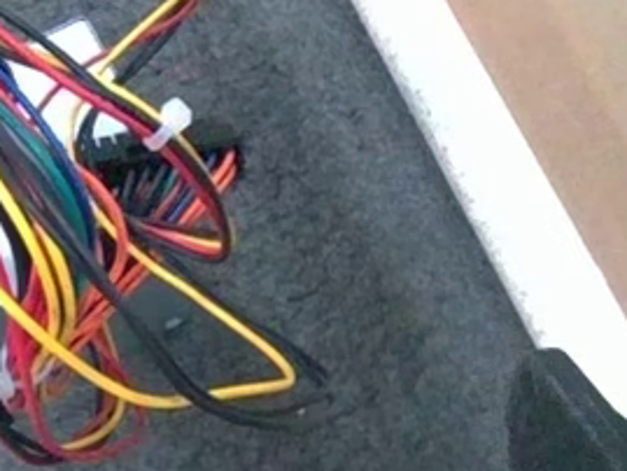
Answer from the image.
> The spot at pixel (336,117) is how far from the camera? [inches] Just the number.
18.0
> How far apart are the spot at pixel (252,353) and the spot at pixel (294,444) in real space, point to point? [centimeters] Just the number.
4.1
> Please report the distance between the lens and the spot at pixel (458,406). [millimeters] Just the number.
416
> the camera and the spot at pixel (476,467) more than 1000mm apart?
No
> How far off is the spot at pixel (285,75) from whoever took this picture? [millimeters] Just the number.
463
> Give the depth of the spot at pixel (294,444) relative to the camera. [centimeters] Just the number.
41.0
